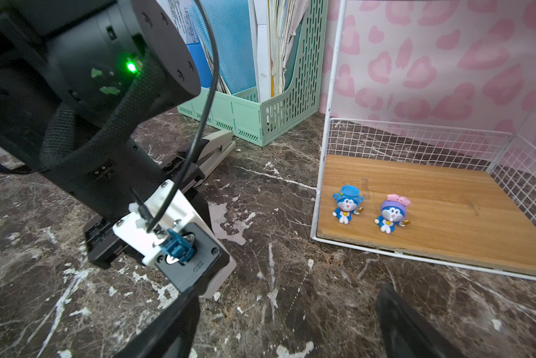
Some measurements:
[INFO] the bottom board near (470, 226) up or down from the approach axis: down
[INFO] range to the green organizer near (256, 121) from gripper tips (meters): 0.37
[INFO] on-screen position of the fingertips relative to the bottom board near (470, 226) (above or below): below
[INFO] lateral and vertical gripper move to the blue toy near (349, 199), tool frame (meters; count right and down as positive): 0.08, 0.04
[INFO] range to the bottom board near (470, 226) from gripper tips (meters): 0.30
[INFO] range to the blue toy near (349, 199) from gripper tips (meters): 0.18
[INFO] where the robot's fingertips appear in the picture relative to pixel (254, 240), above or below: below
